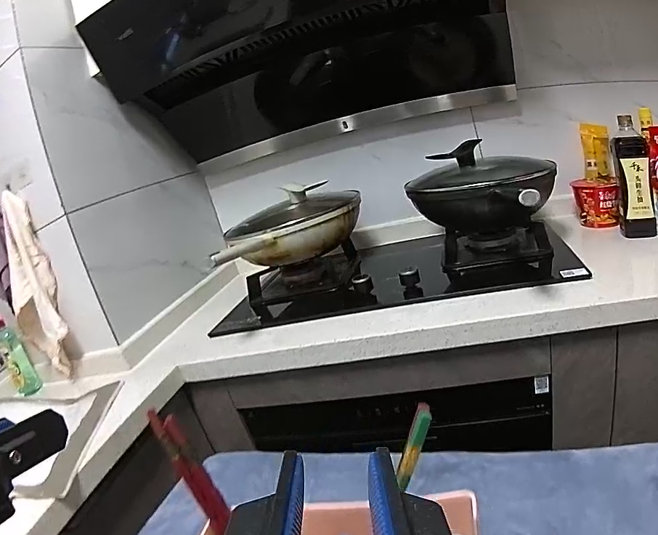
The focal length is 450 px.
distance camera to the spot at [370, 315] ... 79.5 cm
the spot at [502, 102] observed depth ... 108.2 cm
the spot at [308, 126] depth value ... 116.0 cm
